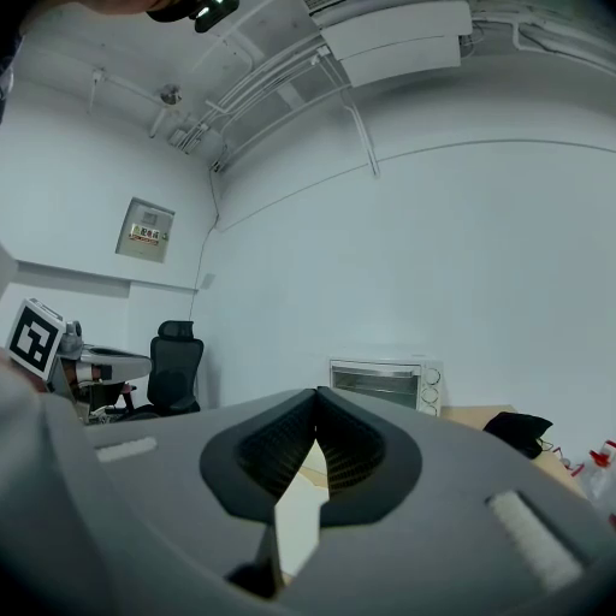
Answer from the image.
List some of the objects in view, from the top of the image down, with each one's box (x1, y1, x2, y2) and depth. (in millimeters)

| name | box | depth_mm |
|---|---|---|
| black office chair | [120, 321, 205, 421] | 1206 |
| white toaster oven | [330, 357, 444, 416] | 536 |

